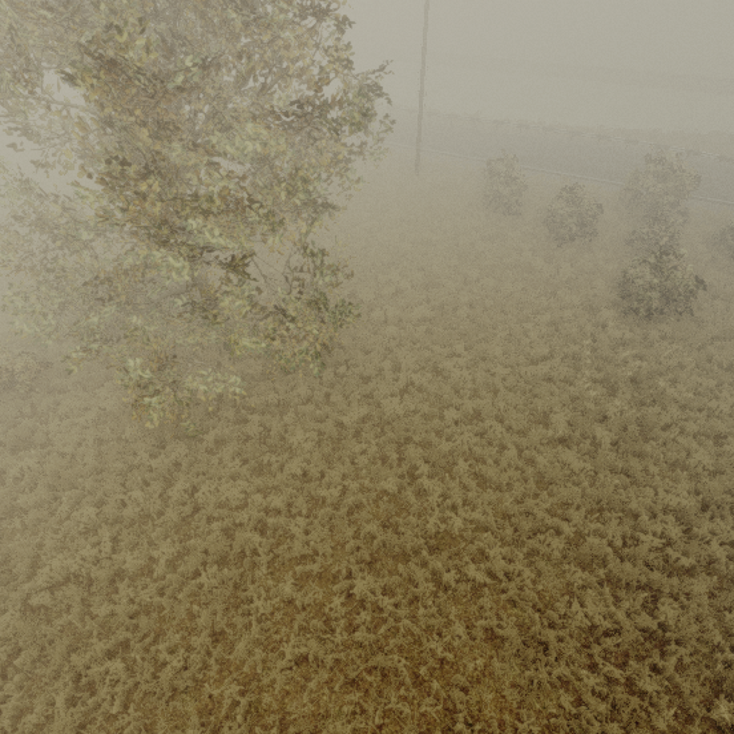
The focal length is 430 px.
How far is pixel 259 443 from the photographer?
12.9m

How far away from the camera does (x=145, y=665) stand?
8603 mm

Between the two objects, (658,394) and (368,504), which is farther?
(658,394)

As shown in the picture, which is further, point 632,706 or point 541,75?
point 541,75

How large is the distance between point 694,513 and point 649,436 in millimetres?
2412

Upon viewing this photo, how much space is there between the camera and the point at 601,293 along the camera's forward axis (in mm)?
17997

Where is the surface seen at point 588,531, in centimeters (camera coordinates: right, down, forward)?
(558, 411, 1092)

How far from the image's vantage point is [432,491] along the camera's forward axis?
11815 mm

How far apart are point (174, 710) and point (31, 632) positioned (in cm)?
362

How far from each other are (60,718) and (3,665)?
2207mm

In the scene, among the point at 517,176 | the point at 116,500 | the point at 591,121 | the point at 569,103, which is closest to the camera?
the point at 116,500

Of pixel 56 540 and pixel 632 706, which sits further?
pixel 56 540

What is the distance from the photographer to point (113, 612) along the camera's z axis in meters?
9.45

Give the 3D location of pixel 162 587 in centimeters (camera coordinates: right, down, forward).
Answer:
(-472, 507, 1009)

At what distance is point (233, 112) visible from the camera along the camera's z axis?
8520 millimetres

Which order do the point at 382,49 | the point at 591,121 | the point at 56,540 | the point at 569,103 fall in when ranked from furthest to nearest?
the point at 382,49 → the point at 569,103 → the point at 591,121 → the point at 56,540

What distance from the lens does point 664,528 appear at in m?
11.1

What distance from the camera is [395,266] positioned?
19.8 metres

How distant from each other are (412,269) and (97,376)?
13.2 metres

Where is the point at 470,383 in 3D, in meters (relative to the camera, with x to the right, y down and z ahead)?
(3.45, 0.53, 14.26)
